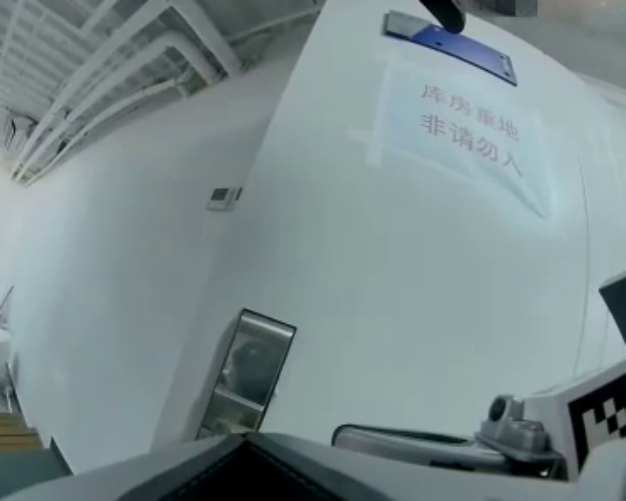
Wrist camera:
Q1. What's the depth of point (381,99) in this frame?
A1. Around 41.2 centimeters.

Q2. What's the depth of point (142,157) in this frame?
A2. Around 116.5 centimeters.

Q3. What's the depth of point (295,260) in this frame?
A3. Around 31.8 centimeters.

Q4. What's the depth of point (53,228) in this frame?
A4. Around 141.4 centimeters.

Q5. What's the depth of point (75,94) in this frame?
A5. Around 128.2 centimeters.

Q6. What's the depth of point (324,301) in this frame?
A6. Around 30.6 centimeters.

